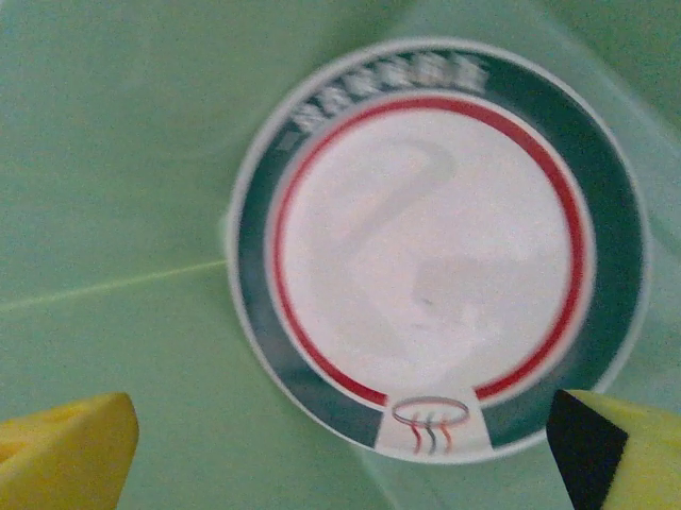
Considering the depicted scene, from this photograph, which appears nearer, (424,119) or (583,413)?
(583,413)

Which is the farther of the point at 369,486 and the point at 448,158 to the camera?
the point at 369,486

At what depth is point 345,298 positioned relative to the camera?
202mm

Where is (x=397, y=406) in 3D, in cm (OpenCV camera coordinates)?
(2.9, 7.0, 19.4)

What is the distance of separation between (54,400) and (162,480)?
0.062 m

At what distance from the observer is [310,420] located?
0.216 m

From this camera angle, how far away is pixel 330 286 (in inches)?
8.00

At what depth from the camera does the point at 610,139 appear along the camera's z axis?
0.152 meters

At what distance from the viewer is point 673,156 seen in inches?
6.18

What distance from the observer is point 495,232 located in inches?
6.97

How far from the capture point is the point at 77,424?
7.5cm

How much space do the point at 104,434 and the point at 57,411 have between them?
0.40 inches

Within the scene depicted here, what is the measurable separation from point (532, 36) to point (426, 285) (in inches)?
4.52

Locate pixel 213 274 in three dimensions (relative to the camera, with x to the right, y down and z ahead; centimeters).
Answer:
(-6.3, 0.9, 21.6)

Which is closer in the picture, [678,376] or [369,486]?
[678,376]

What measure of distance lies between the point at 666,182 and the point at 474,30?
0.101m

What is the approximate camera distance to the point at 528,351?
0.569ft

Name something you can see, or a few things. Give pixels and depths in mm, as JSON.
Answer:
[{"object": "plate", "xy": [430, 250], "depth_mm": 188}]
